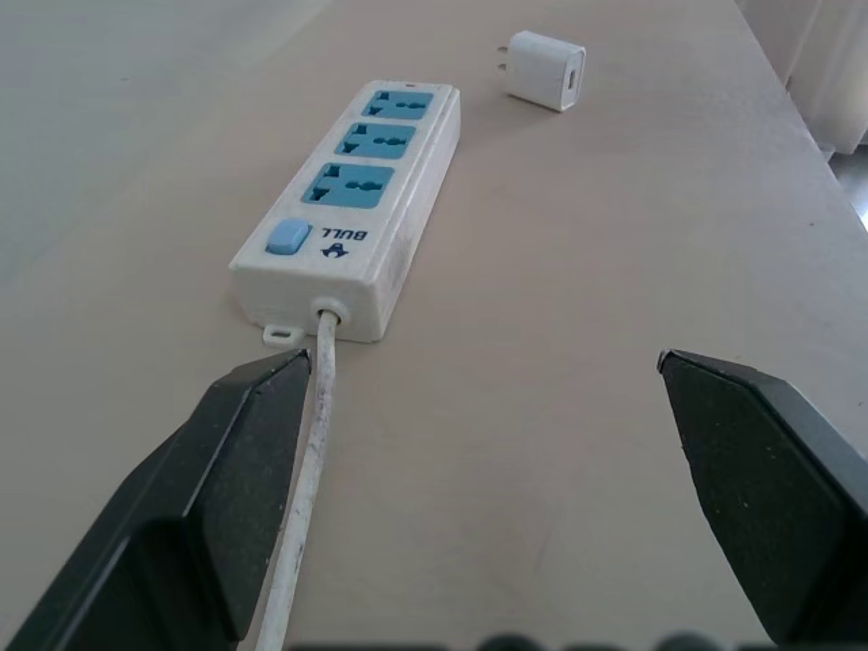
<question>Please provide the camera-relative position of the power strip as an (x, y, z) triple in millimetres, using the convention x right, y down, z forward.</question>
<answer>[-37, -29, 195]</answer>
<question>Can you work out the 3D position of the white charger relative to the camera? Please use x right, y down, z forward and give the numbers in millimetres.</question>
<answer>[68, -162, 329]</answer>
